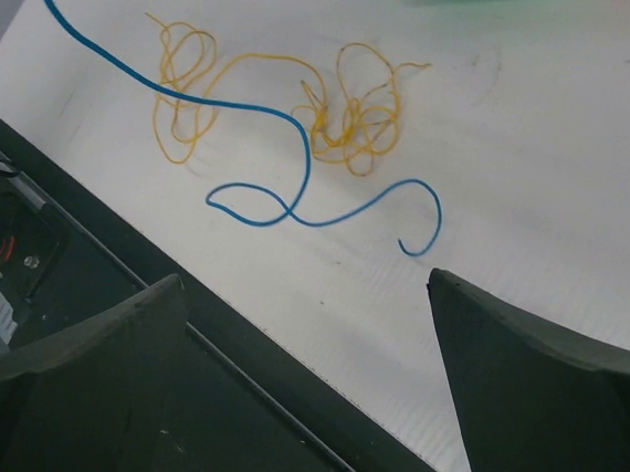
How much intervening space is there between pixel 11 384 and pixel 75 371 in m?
0.016

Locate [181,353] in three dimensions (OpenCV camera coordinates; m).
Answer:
(-0.101, 0.089, 0.327)

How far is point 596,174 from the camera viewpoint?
0.792ft

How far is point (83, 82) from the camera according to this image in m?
0.461

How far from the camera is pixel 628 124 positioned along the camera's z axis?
24.0 cm

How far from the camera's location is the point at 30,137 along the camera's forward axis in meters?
0.481

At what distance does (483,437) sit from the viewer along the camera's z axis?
0.105 metres

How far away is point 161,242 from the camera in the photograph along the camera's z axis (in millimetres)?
362

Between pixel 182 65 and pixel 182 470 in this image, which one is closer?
pixel 182 470

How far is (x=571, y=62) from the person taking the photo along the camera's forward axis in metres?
0.260

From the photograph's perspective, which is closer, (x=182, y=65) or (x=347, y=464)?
(x=347, y=464)

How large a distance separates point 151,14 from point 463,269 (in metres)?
0.400

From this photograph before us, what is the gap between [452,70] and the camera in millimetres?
290

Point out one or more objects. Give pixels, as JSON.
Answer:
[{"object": "yellow cables", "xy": [338, 125]}, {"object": "blue cable", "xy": [211, 101]}]

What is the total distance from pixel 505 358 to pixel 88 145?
1.474ft

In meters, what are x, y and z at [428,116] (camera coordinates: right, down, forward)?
(0.076, -0.081, 0.290)

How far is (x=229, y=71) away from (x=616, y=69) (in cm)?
28.4

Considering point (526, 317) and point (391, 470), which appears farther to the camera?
point (391, 470)
